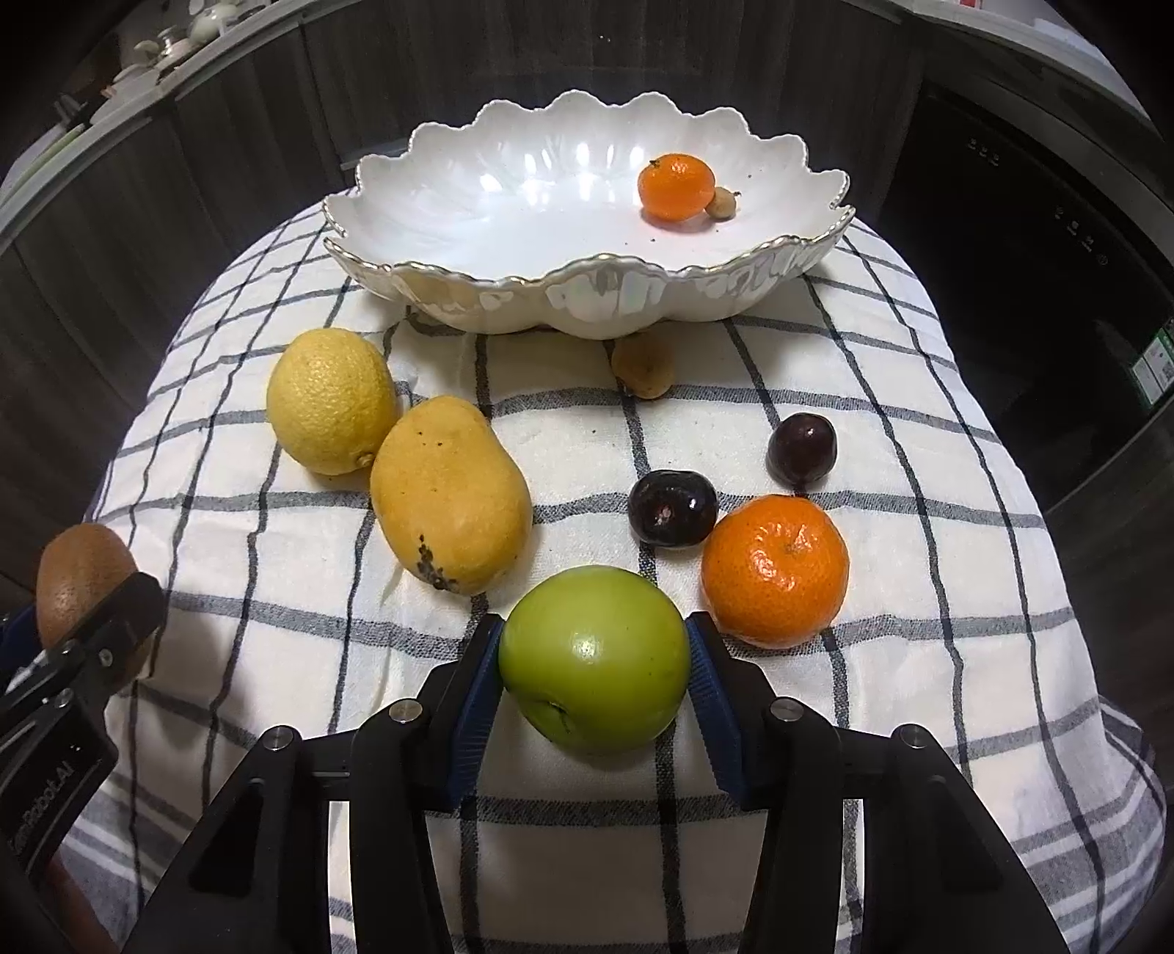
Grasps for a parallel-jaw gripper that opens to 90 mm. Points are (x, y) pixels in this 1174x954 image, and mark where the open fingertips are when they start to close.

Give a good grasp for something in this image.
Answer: [[367, 552], [541, 457]]

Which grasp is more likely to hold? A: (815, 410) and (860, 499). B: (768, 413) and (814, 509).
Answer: B

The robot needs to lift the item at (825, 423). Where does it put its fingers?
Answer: [[720, 470], [861, 445]]

